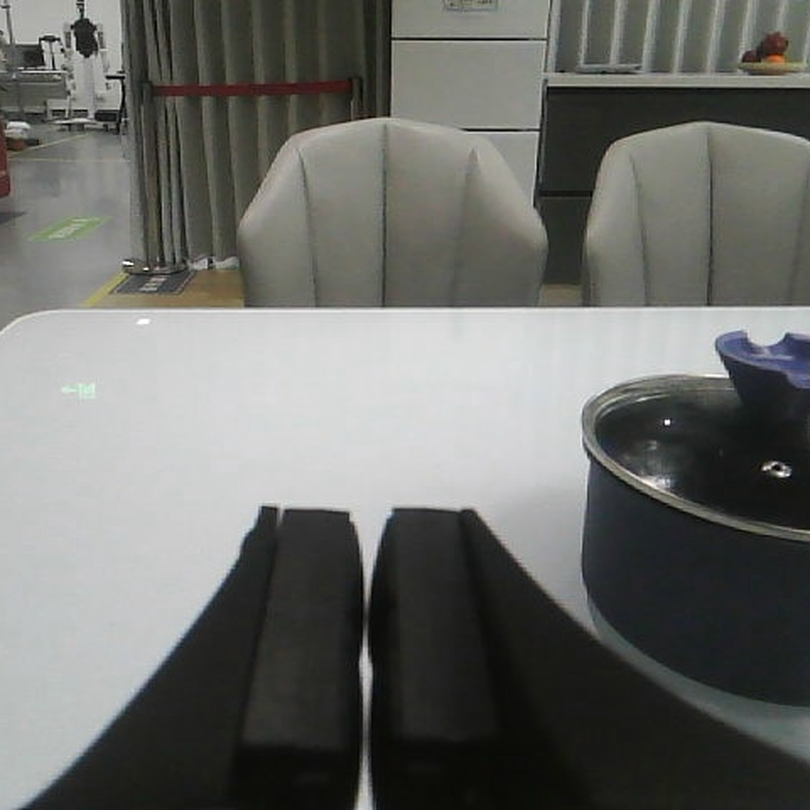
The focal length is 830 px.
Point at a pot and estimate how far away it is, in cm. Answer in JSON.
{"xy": [750, 522], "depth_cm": 32.8}
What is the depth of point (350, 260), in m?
1.362
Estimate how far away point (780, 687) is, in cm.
35.0
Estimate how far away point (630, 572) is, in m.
0.378
